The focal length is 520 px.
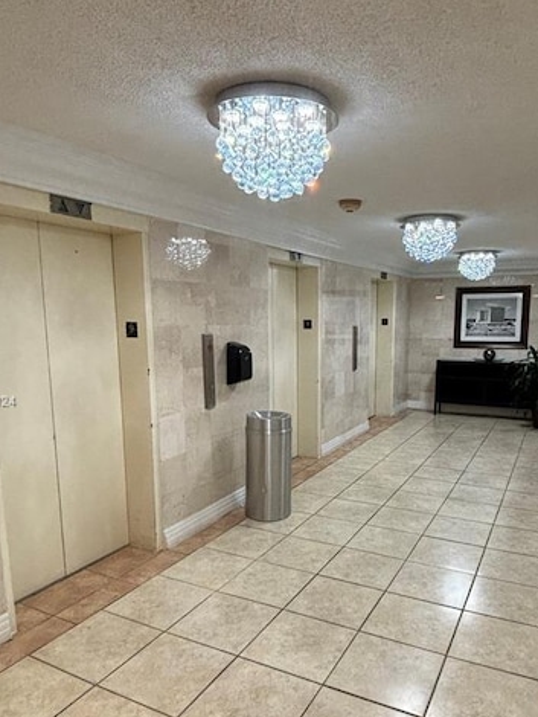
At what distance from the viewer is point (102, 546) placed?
3.36m

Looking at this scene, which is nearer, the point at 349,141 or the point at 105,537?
the point at 349,141

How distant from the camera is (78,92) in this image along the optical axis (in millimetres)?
2023

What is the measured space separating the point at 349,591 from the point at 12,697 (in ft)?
5.49

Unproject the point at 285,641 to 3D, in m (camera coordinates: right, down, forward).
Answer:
(0.09, 1.37, 2.37)

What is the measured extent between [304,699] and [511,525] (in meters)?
2.33

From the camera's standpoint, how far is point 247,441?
3.88m

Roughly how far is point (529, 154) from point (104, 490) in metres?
3.10

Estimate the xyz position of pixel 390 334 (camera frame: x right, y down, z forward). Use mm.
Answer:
(1817, -300, 7519)

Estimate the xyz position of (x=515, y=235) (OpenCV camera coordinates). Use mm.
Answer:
(2357, -1132, 4857)

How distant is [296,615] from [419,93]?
242 centimetres

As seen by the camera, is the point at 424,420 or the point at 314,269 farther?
the point at 424,420

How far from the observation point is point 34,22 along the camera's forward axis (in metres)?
1.57

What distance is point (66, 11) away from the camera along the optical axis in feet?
4.95

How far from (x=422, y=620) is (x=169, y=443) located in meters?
1.92

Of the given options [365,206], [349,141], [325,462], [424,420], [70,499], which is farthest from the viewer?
[424,420]

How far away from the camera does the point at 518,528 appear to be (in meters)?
3.57

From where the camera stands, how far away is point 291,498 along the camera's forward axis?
165 inches

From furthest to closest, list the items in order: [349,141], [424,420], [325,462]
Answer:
[424,420], [325,462], [349,141]

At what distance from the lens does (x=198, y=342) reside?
3.72m

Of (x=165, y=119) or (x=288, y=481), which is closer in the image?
(x=165, y=119)

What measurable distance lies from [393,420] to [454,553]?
4210mm

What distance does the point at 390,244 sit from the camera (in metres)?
5.56
